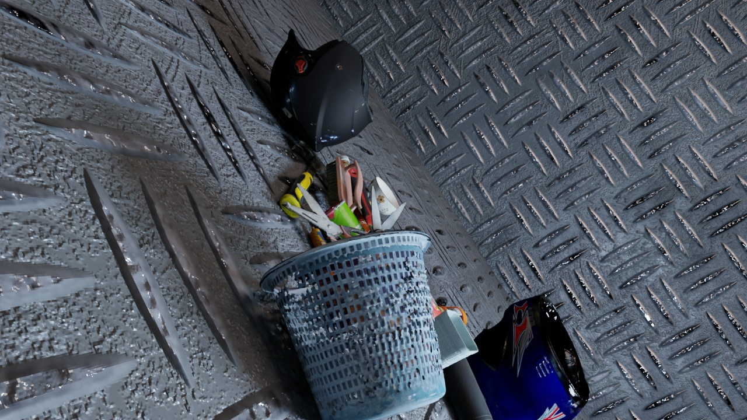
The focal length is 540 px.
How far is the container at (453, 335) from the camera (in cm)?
104.7
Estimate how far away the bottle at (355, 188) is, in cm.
121.4
